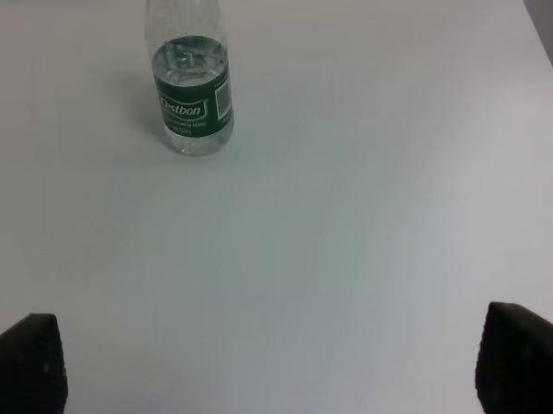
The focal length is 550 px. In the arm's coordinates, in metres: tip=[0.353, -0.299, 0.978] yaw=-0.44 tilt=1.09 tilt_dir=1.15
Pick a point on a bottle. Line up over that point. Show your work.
Bottle: at (190, 102)
Where the gripper would land: below the image
Gap right in the image ≈ -0.059 m
Gap up in the image ≈ 0.287 m
Image right, in the arm's axes = (cos(yaw), sin(yaw)) = (cos(-0.44), sin(-0.44)) = (0.905, -0.426)
Image up, in the arm's axes = (-sin(yaw), cos(yaw)) = (0.426, 0.905)
Move = gap right × image right + gap up × image up = -0.059 × (0.905, -0.426) + 0.287 × (0.426, 0.905) = (0.069, 0.285) m
Target = tip + move = (0.353, -0.299) + (0.069, 0.285) = (0.422, -0.014) m
Length of the move = √(0.069² + 0.285²) = 0.293 m
Already lined up (within 0.02 m)? 0.293 ≥ 0.02, so no
